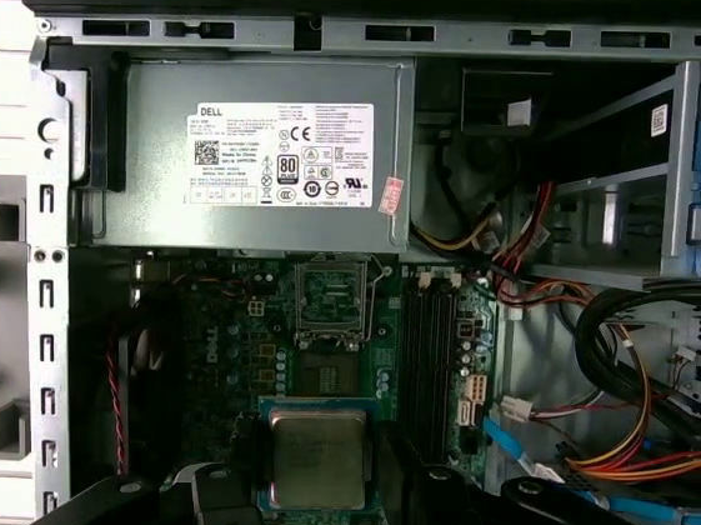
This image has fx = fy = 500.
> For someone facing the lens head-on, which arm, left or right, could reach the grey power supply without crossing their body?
Right.
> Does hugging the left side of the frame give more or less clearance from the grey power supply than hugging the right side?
Less.
